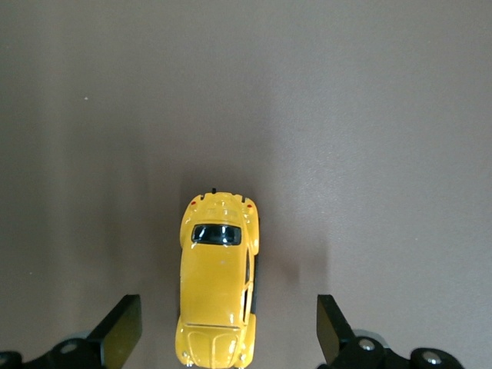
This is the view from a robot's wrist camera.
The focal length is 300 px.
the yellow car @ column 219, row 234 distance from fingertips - 0.039 m
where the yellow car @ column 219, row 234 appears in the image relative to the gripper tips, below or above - above
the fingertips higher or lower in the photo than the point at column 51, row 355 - higher
